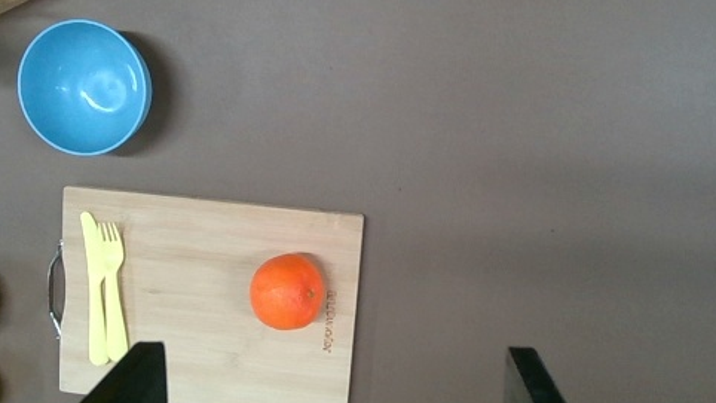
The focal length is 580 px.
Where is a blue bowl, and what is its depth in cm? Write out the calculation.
Location: (82, 76)
Edge pixels: (34, 39), (131, 136)
Size in the image = sqrt((131 - 34)^2 + (136 - 39)^2) = 137 px
Actual size ≈ 13.2 cm
Distance = focal length * actual size / size in the image = 580 * 13.2 / 137 = 55.9 cm
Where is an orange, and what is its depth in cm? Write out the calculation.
Location: (287, 289)
Edge pixels: (250, 291), (324, 291)
Size in the image = 324 - 250 = 74 px
Actual size ≈ 7.4 cm
Distance = focal length * actual size / size in the image = 580 * 7.4 / 74 = 58.0 cm
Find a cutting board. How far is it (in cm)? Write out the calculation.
Location: (195, 252)
Edge pixels: (65, 292), (354, 321)
Size in the image = sqrt((354 - 65)^2 + (321 - 292)^2) = 290 px
Actual size ≈ 32.5 cm
Distance = focal length * actual size / size in the image = 580 * 32.5 / 290 = 65.0 cm
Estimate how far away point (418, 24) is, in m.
0.60
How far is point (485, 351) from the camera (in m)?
0.63
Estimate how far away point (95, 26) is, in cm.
56.8
